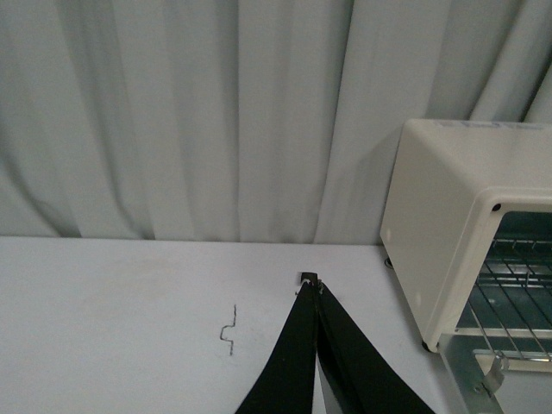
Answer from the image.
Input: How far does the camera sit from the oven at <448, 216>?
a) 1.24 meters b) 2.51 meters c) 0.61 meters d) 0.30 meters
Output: d) 0.30 meters
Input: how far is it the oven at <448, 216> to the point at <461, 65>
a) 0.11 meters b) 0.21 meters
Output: b) 0.21 meters
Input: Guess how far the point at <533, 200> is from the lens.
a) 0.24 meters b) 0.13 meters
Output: a) 0.24 meters
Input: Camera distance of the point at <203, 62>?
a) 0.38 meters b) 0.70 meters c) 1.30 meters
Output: a) 0.38 meters
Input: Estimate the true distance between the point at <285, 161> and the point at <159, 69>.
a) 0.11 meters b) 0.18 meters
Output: b) 0.18 meters
